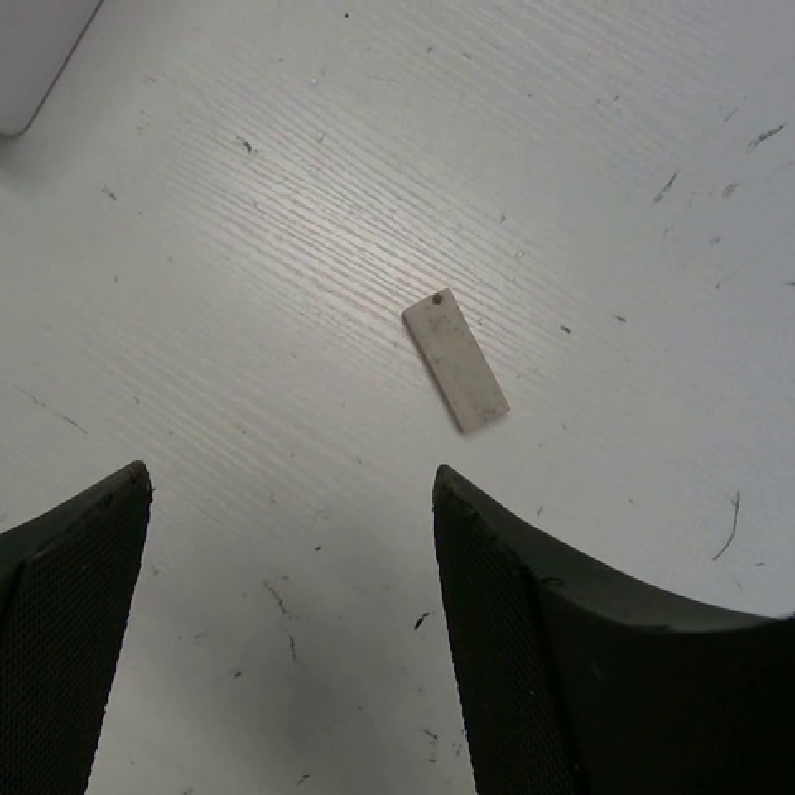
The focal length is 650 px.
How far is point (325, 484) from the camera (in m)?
0.268
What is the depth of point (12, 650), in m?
0.083
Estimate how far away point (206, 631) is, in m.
0.272
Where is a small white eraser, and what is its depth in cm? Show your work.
Location: (446, 343)
Endpoints: (424, 300), (488, 422)
Span in pixels = √((488 - 424)² + (422 - 300)²) = 138 px
Physical span ≈ 5.4 cm
Depth = focal length · physical span / span in pixels = 650 · 5.4 / 138 = 25.4 cm
